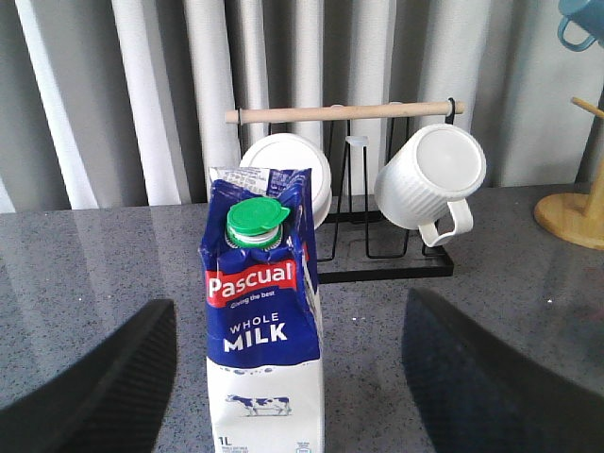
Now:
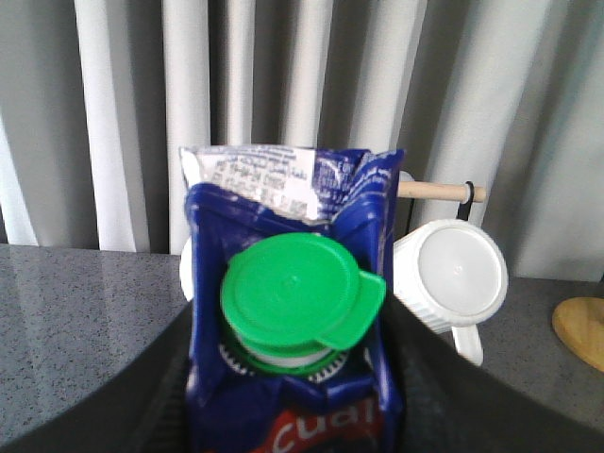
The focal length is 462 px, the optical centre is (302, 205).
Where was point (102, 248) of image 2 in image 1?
[152, 203]
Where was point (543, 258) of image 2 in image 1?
[523, 168]
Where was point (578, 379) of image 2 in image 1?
[557, 251]
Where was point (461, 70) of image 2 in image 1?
[436, 13]
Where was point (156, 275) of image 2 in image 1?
[202, 218]
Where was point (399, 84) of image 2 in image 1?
[386, 30]
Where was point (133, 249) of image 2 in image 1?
[178, 201]
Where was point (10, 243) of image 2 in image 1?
[75, 208]
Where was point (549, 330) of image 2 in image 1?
[532, 222]
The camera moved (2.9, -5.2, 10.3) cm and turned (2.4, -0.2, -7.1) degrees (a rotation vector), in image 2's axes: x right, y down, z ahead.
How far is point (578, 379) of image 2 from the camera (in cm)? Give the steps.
Same point in image 1: (557, 251)
Lens distortion: small
Without the rotation = (557, 251) rotated by (-2.4, 0.2, 7.1) degrees = (552, 302)
Parallax in y = 302 - 379 = -77 px
Pixels from centre = 302 - 205 = 97 px
Depth = (focal length * move down - pixels from centre * move ahead) / parallax = (462 * (-5.2) - 97 * 10.3) / (-77) = (-2402.4 - 999.1) / (-77) = -3401.5 / (-77) = 44.2 cm
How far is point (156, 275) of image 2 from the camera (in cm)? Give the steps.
Same point in image 1: (202, 218)
Lens distortion: small
Without the rotation = (202, 218) rotated by (-2.4, 0.2, 7.1) degrees = (201, 225)
Parallax in y = 225 - 275 = -50 px
Pixels from centre = 225 - 205 = 20 px
Depth = (focal length * move down - pixels from centre * move ahead) / parallax = (462 * (-5.2) - 20 * 10.3) / (-50) = (-2402.4 - 206) / (-50) = -2608.4 / (-50) = 52.2 cm
